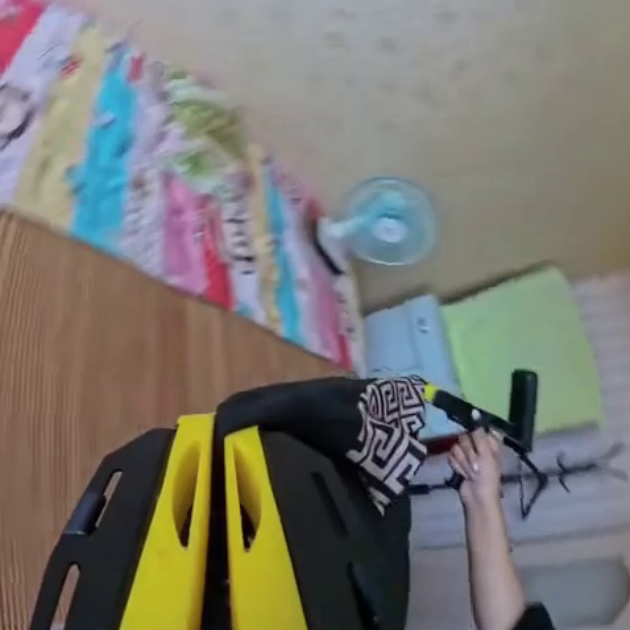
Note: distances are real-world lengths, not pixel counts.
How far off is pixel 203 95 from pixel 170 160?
1.008 feet

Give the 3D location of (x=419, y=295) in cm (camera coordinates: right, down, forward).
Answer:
(68.9, -14.5, 249.4)

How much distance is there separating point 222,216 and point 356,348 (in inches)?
28.63

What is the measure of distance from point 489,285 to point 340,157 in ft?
4.92

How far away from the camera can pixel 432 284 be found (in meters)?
2.41

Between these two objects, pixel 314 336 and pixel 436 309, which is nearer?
pixel 314 336

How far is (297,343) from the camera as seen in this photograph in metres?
1.06

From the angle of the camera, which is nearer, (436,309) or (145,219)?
(145,219)

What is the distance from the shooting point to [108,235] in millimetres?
606

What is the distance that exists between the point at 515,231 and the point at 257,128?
1.49 metres

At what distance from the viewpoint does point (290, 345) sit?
1025 millimetres

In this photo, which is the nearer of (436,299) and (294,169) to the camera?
(294,169)

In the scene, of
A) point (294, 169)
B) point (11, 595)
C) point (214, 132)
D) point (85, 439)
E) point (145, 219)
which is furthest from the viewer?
point (294, 169)

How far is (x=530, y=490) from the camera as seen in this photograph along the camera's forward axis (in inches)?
78.06

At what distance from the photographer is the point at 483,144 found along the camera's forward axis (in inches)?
57.89

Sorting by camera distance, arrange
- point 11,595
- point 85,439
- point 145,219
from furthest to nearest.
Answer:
point 145,219, point 85,439, point 11,595

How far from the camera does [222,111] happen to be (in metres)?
1.03

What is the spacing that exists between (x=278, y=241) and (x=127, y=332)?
2.339ft

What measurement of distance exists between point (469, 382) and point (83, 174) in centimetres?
222.3

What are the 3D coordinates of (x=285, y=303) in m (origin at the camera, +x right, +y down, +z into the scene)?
(-0.083, -0.033, 1.086)

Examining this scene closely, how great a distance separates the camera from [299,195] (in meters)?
1.52

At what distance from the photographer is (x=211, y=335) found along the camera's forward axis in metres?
0.75

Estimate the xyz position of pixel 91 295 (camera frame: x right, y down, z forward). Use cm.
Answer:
(-34.3, -4.7, 52.3)
